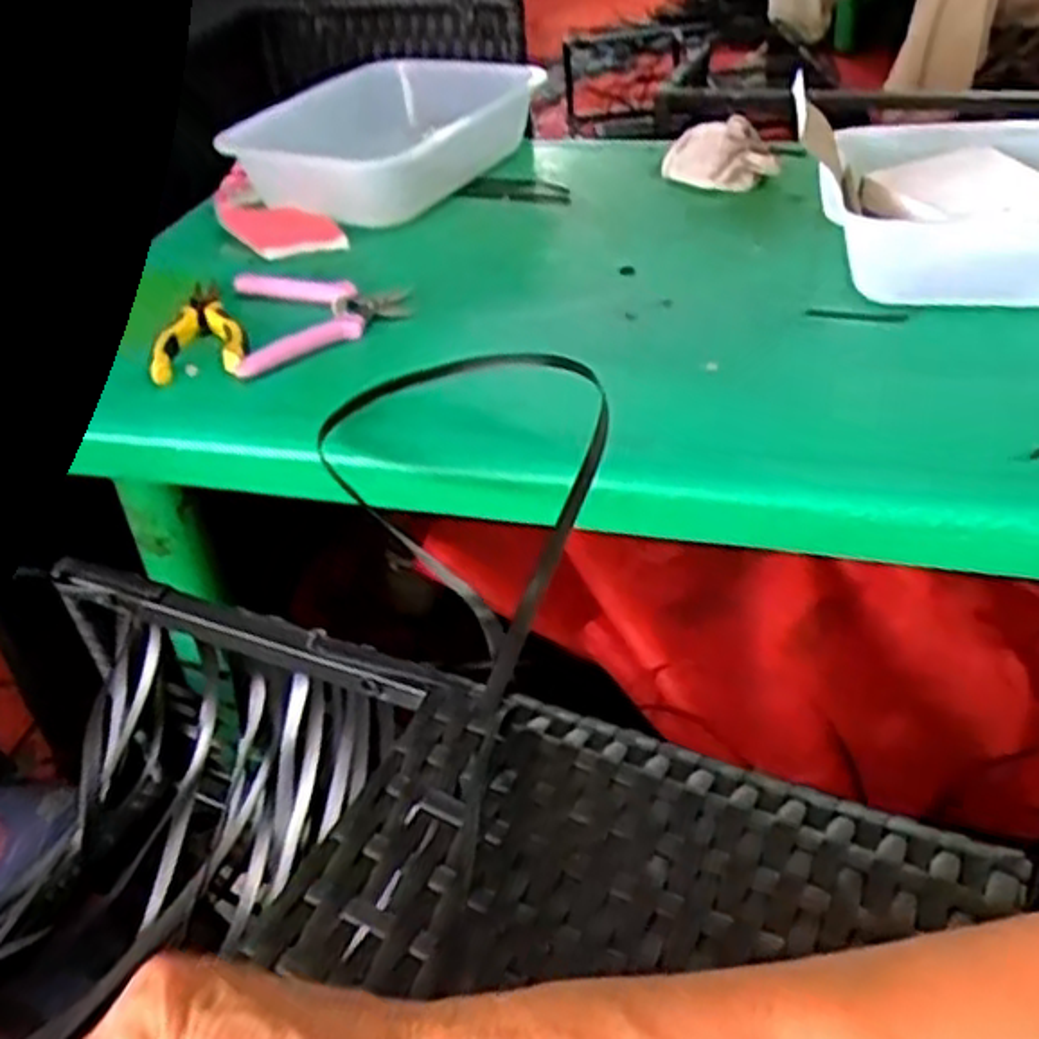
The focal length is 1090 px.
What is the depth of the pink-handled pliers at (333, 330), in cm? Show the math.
Edge pixels: (237, 293), (409, 293)
True size across the line of sight ≈ 12.6 cm
Size in pixels = 409 - 237 = 172 px
Depth = focal length * true size / size in pixels = 1090 * 12.6 / 172 = 79.8 cm
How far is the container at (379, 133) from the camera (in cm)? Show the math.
Edge pixels: (261, 200), (541, 68)
True size across the line of sight ≈ 29.3 cm
Size in pixels = sqrt((541 - 261)^2 + (200 - 68)^2) = 310 px
Depth = focal length * true size / size in pixels = 1090 * 29.3 / 310 = 103.0 cm
